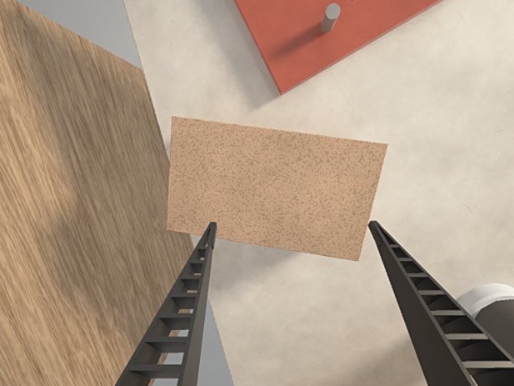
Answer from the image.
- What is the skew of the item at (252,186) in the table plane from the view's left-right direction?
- Around 8 degrees.
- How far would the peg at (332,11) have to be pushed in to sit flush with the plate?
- Around 0.03 m.
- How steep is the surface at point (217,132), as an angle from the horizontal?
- Around 0 degrees.
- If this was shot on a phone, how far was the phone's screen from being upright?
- Around 76 degrees.
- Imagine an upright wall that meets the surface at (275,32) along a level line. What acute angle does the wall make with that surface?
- Around 90 degrees.
